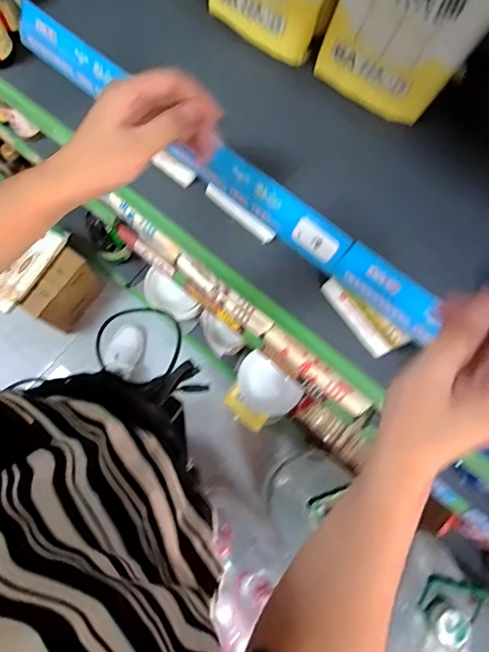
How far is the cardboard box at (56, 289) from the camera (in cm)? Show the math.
Edge pixels: (85, 259), (37, 319)
True size ≈ 23.0 cm
Size in pixels = √((85 - 37)² + (319 - 259)²) = 77 px
Focal length ≈ 440 px
Depth = focal length × true size / size in pixels = 440 × 23.0 / 77 = 131.4 cm
